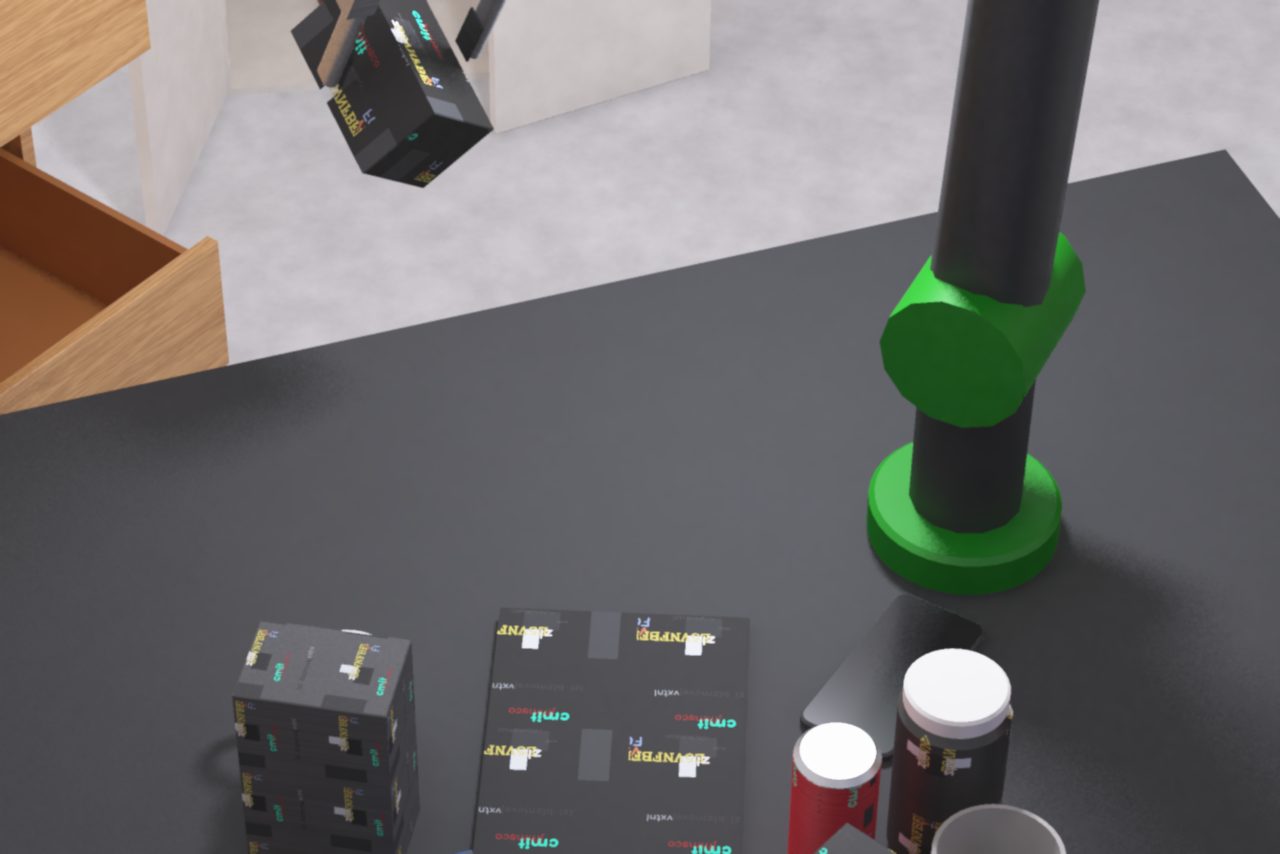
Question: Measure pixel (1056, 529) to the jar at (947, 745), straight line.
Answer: about 32 centimetres

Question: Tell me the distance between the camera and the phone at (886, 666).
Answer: about 227 centimetres

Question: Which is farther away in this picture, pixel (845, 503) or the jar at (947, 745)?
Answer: pixel (845, 503)

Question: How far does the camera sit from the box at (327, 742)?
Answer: about 206 centimetres

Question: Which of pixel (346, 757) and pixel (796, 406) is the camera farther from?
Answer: pixel (796, 406)

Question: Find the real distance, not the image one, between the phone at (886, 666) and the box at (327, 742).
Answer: about 41 centimetres

